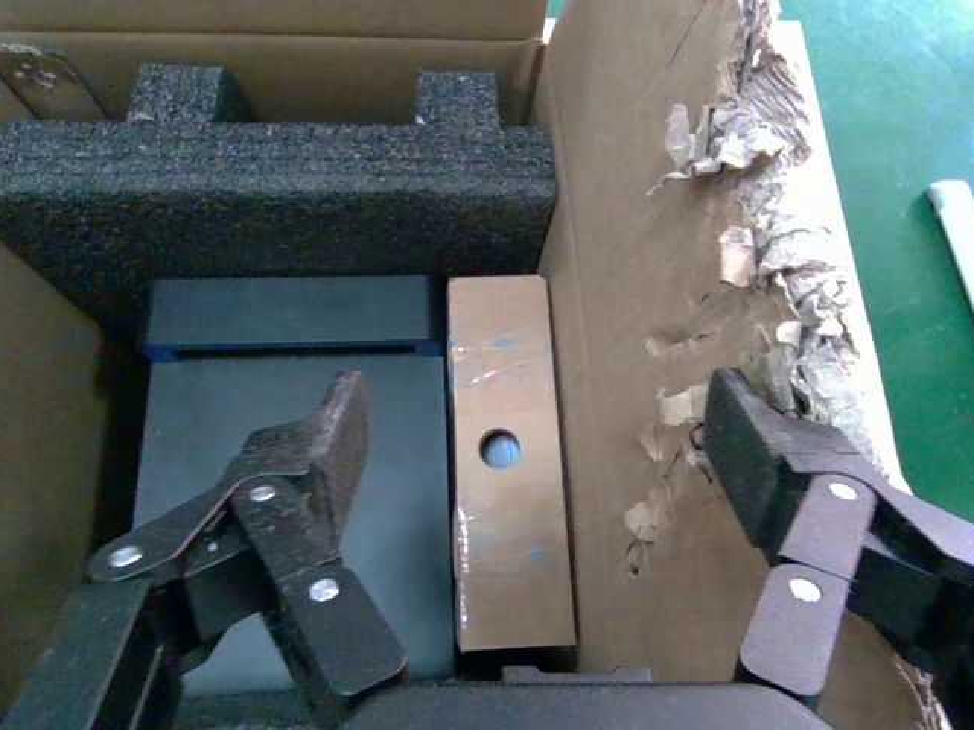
### will need to grip the box, how wide is it
Use centimetres. No need to be exact.
I'd estimate 5 cm.

### Looking at this picture, how long is the box, in centimetres? No need to be exact.
It's 18 cm long.

### The box near (513, 533) to the dark block near (276, 198), how far, in centimetres? No need to be exact.
I'd say 19 cm.

### What's the distance to the dark block from the camera position, in centimetres? No need to be exact.
Estimated at 31 cm.

